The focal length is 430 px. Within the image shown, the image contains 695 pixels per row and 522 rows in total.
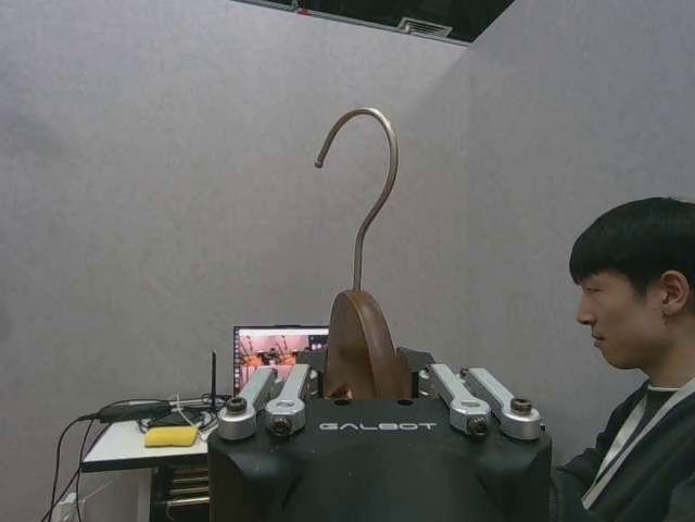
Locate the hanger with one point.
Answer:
(361,327)

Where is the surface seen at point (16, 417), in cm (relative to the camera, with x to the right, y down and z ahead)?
(-102.2, 48.2, 132.3)

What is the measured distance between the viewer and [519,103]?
1507mm

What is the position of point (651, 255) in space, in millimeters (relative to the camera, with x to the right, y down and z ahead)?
(436, -12, 594)

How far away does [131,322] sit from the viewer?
1428 millimetres

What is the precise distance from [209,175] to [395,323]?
2.945 feet

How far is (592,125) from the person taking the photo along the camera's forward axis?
1.203m

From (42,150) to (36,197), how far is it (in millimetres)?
157

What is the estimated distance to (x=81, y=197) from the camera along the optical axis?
1.408 meters

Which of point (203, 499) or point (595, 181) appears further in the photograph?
point (595, 181)

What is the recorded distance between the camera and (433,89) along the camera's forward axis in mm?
1792

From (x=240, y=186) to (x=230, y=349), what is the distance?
1.934 feet

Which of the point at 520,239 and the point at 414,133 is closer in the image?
the point at 520,239

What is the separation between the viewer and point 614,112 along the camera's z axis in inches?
44.78

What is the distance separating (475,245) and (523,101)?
568 mm

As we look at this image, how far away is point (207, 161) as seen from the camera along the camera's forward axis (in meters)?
1.524

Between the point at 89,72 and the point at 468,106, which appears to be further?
the point at 468,106

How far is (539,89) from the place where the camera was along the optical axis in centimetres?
141.2
